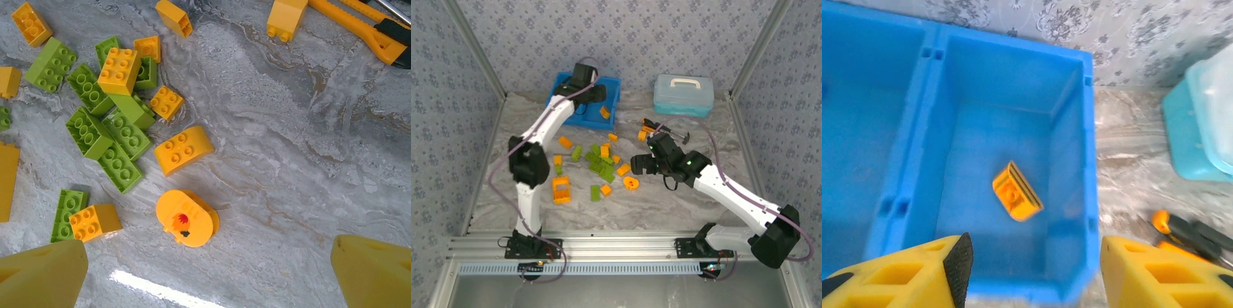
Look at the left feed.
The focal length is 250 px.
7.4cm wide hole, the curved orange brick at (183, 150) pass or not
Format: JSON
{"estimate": true}
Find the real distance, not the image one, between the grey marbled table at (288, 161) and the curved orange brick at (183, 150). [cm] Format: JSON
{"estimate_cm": 11.0}
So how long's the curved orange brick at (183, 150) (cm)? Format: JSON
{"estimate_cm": 6.0}
